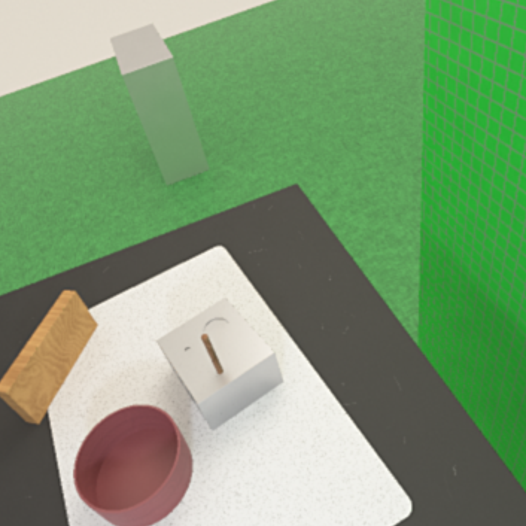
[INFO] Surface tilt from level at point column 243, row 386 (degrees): 90
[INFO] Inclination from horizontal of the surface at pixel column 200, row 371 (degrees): 0
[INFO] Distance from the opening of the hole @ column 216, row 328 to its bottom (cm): 0.3
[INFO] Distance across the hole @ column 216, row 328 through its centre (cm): 3.4
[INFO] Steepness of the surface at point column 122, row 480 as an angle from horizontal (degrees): 0
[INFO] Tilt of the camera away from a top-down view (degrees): 47
